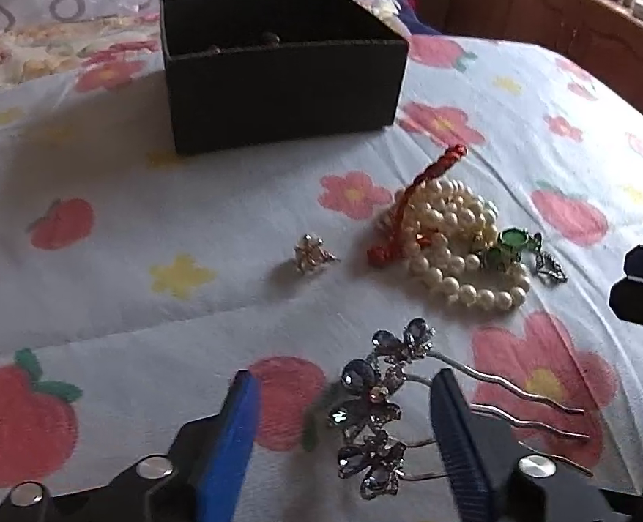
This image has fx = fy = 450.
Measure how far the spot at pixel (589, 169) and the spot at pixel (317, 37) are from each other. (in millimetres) 217 mm
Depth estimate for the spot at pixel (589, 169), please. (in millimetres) 261 mm
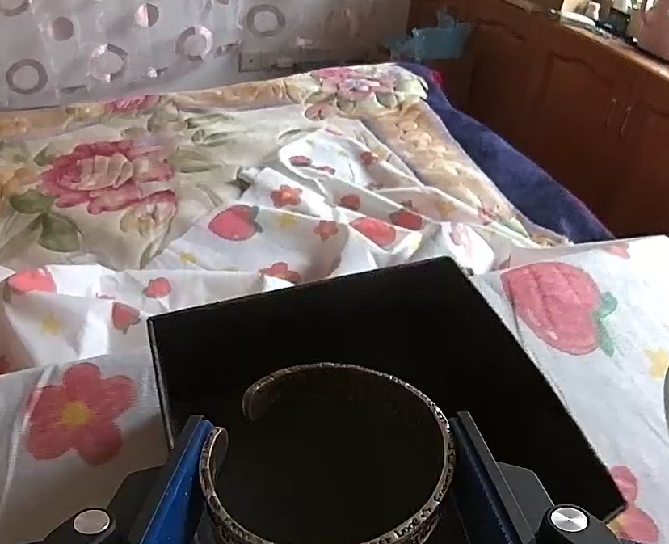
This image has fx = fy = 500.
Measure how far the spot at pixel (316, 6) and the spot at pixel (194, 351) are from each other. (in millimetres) 1929 mm
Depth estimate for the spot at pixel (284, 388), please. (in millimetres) 135 mm
